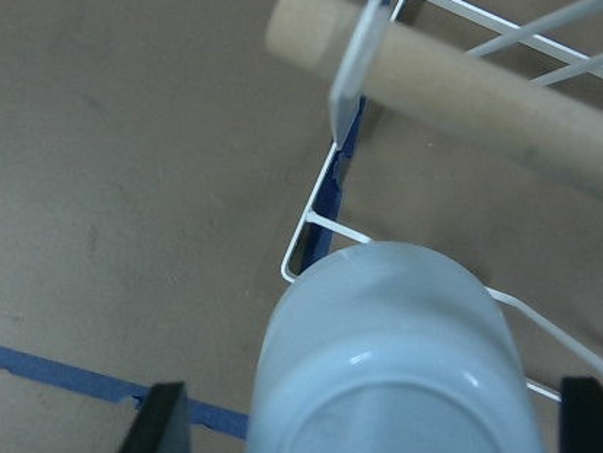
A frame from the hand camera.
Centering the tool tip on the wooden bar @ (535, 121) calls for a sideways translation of 2 centimetres right.
